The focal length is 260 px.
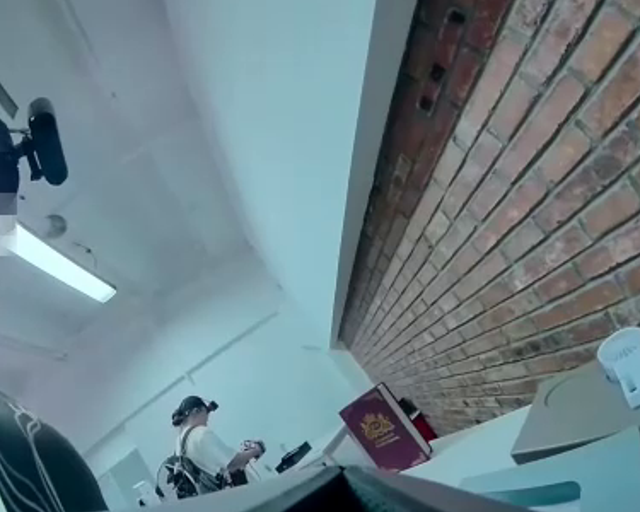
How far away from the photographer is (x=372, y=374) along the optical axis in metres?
2.010

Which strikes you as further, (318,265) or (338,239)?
(318,265)

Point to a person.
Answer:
(203, 448)

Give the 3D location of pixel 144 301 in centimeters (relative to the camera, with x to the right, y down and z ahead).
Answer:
(-205.7, 42.1, 273.4)

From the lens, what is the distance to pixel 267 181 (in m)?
1.318

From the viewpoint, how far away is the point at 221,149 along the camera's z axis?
5.995ft

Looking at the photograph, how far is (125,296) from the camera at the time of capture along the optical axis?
2.525 metres

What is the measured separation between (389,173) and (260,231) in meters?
1.576

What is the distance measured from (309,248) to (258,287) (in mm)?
1785

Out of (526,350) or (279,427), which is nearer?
(526,350)

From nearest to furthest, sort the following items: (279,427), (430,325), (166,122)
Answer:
(430,325) < (166,122) < (279,427)

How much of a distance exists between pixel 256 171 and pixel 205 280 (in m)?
2.019

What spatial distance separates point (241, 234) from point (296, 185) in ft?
7.058

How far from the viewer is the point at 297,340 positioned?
99.49 inches

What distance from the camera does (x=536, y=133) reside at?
0.345 meters

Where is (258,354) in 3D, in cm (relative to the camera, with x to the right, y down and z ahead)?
(-64.6, 97.1, 247.4)

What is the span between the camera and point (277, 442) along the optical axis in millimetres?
1978

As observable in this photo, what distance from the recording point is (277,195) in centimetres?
127.9
